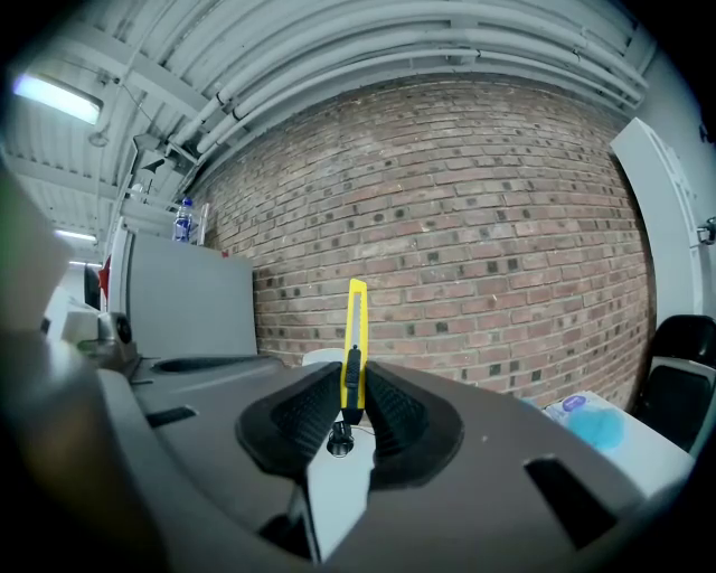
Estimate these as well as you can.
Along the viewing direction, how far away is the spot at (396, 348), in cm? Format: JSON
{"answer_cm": 55.7}

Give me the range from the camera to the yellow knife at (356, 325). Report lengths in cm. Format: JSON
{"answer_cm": 13.0}

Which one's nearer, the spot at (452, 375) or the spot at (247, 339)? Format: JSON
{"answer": "spot at (452, 375)"}

